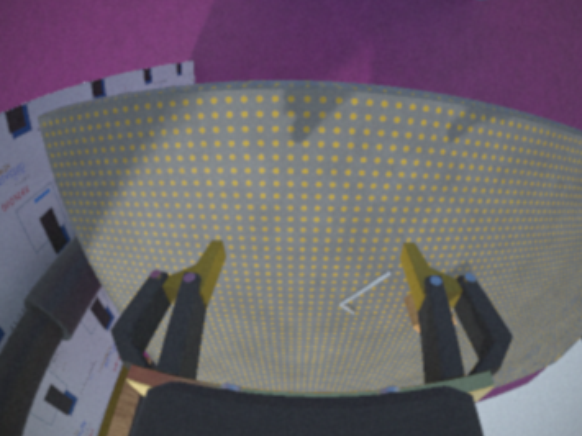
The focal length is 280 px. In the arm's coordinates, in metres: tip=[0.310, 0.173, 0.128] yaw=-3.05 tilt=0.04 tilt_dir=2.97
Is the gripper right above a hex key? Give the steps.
Hex key: at (361, 290)
Where the gripper would land: (309, 193)
Offset right in the picture ≈ 0.040 m
Offset up in the picture ≈ -0.084 m
Picture right, in the arm's axes = (cos(yaw), sin(yaw)) = (cos(-3.05), sin(-3.05)) = (-0.996, -0.091)
Picture up, in the arm's axes = (-sin(yaw), cos(yaw)) = (0.091, -0.996)
Move = offset right × picture right + offset up × picture up = 0.040 × (-0.996, -0.091) + (-0.084) × (0.091, -0.996) = (-0.047, 0.080) m
Goal = tip + move = (0.310, 0.173) + (-0.047, 0.080) = (0.263, 0.253) m
Length of the move = √((-0.047)² + 0.080²) = 0.093 m
Lined up (within 0.02 m)? 0.093 ≥ 0.02, so no
